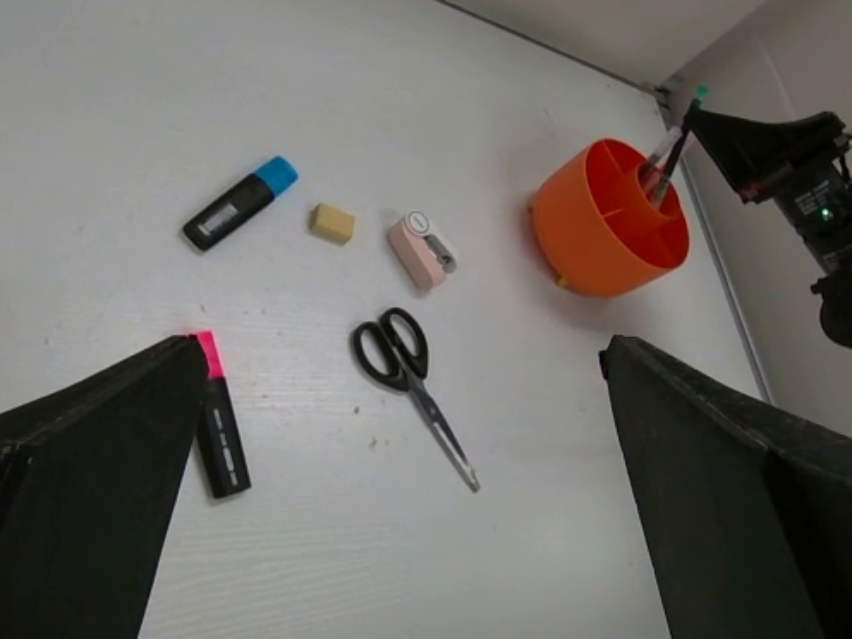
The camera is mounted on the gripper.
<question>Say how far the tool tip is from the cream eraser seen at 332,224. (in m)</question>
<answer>0.399m</answer>
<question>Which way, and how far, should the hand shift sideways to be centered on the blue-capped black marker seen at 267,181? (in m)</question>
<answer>0.118m to the left</answer>
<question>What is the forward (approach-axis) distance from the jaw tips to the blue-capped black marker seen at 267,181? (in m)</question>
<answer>0.299m</answer>
